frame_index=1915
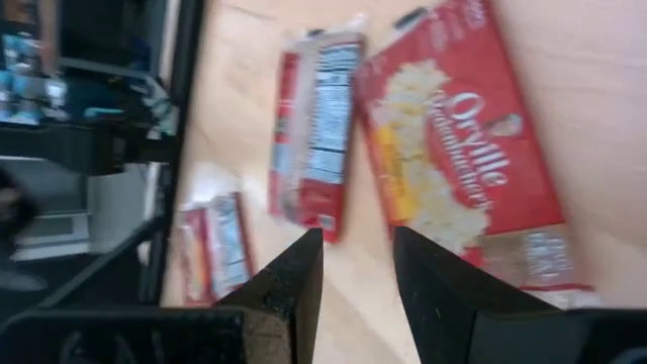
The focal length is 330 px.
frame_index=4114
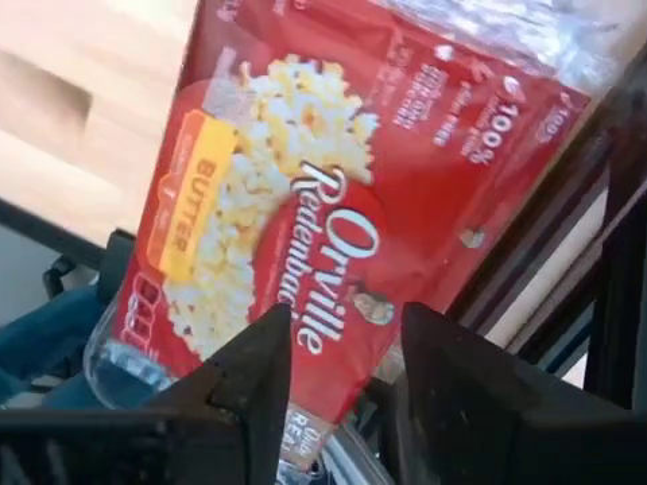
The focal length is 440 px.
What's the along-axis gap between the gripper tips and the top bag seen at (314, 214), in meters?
About 0.043 metres
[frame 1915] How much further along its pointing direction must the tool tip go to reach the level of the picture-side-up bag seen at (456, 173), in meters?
About 0.072 metres
